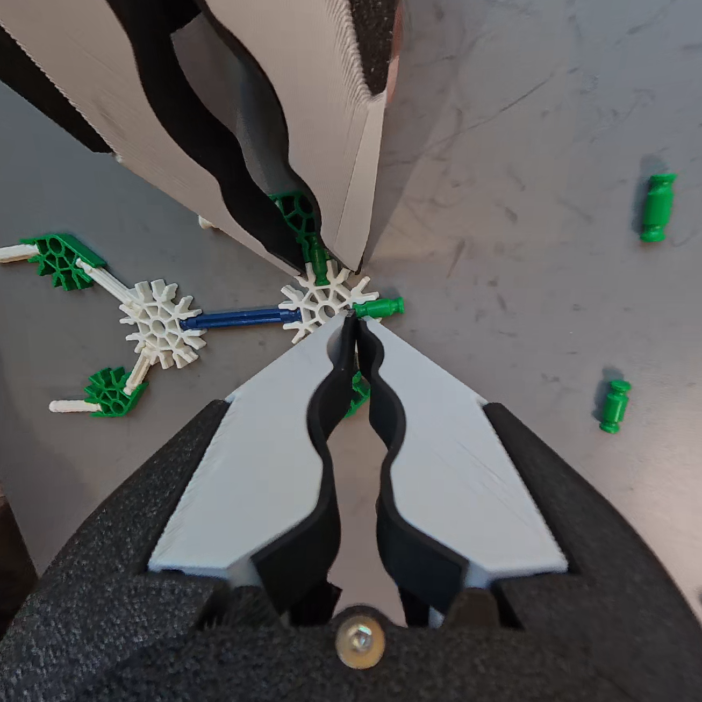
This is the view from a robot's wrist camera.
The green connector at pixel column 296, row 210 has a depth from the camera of 148 mm.
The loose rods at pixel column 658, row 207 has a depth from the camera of 117 mm.
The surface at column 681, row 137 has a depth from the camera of 115 mm.
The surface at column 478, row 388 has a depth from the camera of 156 mm.
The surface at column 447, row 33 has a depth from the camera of 123 mm.
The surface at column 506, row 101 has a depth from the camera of 124 mm.
